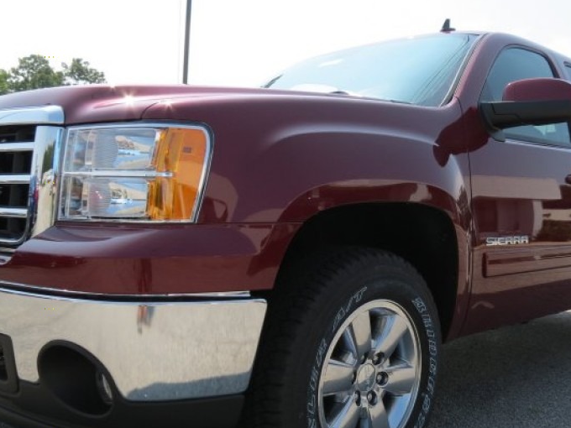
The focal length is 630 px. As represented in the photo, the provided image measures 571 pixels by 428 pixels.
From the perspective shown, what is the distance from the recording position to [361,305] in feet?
6.46

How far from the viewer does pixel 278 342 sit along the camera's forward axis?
5.82 ft

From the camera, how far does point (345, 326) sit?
6.37 ft

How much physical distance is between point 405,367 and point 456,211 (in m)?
0.59

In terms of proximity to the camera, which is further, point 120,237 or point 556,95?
point 556,95

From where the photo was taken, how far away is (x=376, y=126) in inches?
81.9

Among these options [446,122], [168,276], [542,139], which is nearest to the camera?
[168,276]

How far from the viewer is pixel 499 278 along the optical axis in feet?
8.35

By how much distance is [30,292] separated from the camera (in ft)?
5.43

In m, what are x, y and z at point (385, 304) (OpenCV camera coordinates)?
(0.33, 0.30, 2.07)

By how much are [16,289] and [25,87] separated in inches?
2660

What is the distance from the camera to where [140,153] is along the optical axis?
5.52ft

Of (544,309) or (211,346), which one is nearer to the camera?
(211,346)

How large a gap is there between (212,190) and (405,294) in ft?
2.67

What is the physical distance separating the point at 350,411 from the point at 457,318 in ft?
2.20

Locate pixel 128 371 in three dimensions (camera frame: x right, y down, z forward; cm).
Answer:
(-39, 39, 157)

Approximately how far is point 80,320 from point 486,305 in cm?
166

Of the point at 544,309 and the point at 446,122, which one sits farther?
the point at 544,309

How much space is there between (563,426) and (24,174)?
2.44 m

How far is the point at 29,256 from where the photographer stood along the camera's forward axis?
1671 mm

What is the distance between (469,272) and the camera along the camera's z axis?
2387mm

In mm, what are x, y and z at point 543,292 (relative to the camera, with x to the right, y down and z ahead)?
(1197, 364, 2868)

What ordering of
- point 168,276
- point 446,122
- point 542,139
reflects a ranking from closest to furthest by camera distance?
1. point 168,276
2. point 446,122
3. point 542,139
